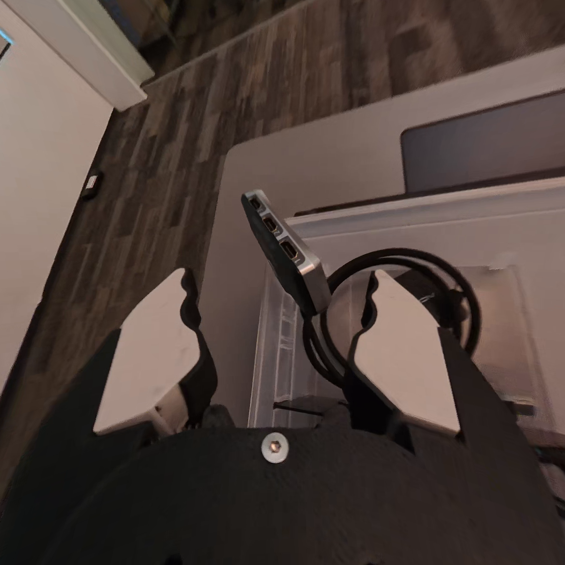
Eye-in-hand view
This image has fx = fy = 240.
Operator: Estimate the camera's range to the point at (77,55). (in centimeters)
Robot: Approx. 203.8 centimeters
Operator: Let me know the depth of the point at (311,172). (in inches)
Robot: Approx. 13.1 inches
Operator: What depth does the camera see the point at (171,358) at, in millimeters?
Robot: Approx. 74 millimeters
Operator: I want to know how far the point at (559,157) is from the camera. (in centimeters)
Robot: Approx. 22.5 centimeters
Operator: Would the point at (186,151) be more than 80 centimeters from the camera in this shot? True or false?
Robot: True
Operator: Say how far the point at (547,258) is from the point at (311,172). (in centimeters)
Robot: Approx. 26.4 centimeters
